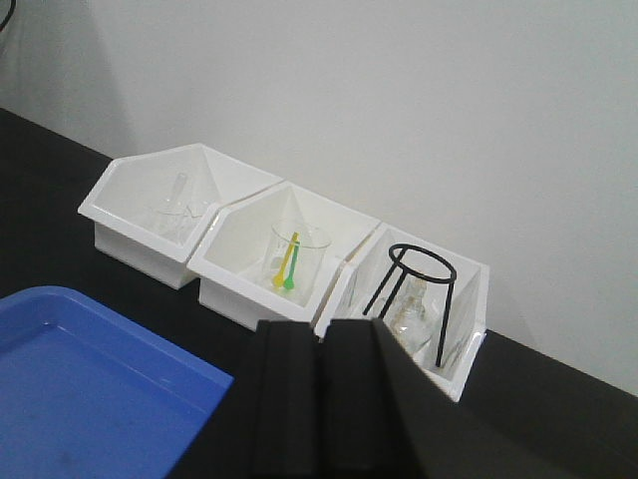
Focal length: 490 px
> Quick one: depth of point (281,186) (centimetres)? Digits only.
71.8
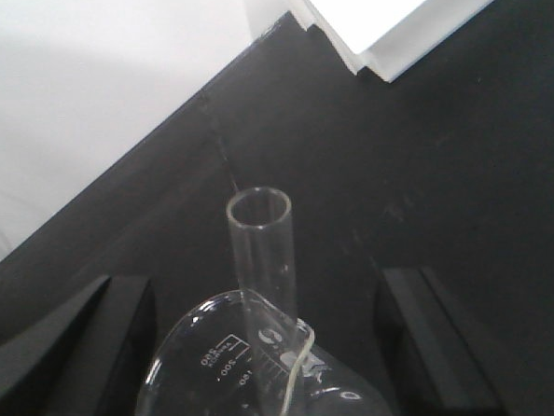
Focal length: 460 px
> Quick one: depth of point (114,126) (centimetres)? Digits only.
61.2
